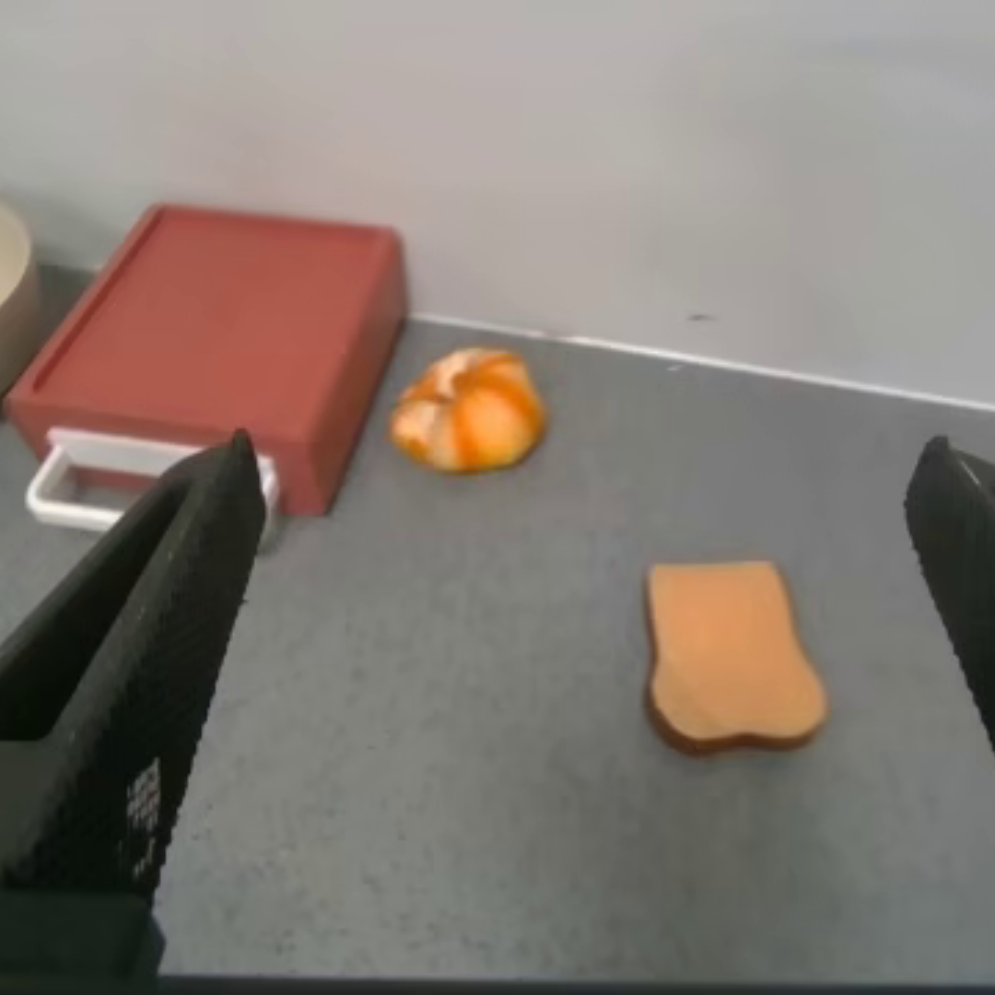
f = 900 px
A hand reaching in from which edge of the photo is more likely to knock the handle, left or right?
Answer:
left
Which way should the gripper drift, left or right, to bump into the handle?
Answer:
left
